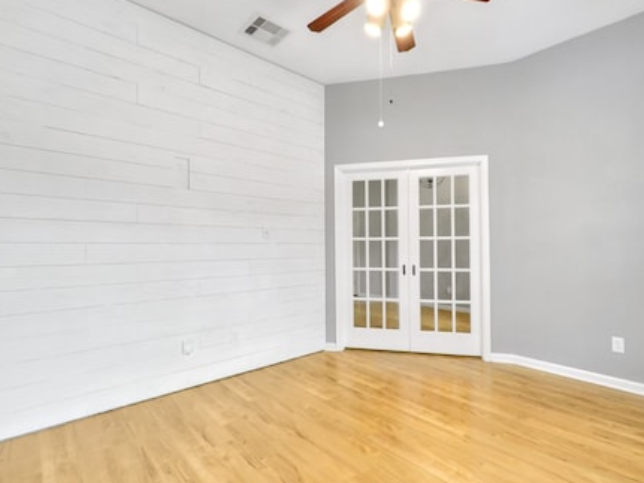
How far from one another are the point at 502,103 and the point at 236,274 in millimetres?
3129

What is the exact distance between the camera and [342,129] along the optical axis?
4.74 m

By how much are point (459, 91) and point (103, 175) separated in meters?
3.38

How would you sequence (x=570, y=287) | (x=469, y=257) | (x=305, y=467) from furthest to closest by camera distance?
1. (x=469, y=257)
2. (x=570, y=287)
3. (x=305, y=467)

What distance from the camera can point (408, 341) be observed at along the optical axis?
177 inches

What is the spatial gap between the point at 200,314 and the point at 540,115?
3.64 meters

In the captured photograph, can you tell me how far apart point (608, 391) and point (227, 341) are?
3.29m

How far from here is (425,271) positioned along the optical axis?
444 centimetres

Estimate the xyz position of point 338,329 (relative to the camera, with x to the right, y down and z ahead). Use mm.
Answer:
(216, 1011, 4724)

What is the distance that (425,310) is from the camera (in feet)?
14.6

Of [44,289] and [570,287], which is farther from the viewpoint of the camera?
[570,287]

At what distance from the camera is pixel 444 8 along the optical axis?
3121 mm

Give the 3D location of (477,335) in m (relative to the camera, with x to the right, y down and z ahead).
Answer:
(1.65, 0.99, 4.19)

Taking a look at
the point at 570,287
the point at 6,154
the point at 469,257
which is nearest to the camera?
the point at 6,154

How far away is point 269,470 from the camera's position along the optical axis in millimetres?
2258

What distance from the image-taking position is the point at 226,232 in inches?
155

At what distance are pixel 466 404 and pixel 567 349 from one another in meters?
1.29

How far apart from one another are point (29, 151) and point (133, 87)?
34.9 inches

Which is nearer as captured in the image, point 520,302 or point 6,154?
point 6,154

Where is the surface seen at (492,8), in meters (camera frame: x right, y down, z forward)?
(1.33, -1.81, 3.08)

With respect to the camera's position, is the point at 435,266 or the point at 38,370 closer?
the point at 38,370

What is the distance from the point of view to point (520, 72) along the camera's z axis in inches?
154

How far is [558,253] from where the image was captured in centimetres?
365
